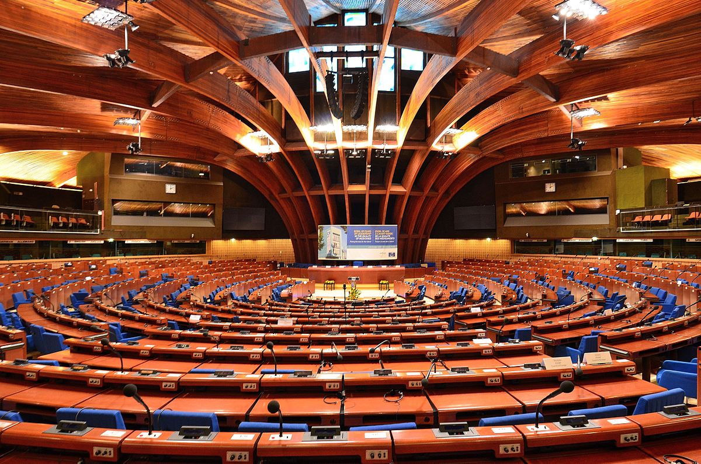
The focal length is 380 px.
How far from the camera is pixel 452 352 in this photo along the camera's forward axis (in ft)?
18.9

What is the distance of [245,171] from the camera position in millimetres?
27172

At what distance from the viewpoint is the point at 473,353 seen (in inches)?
232

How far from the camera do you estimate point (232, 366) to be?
5555mm

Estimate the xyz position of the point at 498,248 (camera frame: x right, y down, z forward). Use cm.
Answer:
(1197, 133, 3047)

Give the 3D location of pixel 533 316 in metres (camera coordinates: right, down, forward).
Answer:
(4.52, 2.10, 9.29)

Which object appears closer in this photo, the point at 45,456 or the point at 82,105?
the point at 45,456

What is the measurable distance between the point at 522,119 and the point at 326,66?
10707mm

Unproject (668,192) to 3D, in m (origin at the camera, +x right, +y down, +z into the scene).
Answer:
(19.82, -2.48, 23.41)

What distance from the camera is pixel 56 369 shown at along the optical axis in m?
4.74

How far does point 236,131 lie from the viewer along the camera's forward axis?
18.5 m

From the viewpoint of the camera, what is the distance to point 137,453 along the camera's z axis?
2895mm

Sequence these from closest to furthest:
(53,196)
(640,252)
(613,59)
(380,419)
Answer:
(380,419) → (613,59) → (640,252) → (53,196)

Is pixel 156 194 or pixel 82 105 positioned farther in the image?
pixel 156 194

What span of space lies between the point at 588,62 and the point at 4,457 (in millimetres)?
15728

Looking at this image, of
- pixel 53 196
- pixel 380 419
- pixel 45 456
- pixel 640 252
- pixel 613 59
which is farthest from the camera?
pixel 53 196

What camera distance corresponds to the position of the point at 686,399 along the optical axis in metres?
5.86

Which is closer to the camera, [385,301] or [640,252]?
[385,301]

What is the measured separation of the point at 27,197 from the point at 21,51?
20127mm

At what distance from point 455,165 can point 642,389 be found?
21249mm

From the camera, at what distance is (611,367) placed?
15.4 feet

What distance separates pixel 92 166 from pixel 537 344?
30.9 metres

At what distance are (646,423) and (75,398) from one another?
5.70m
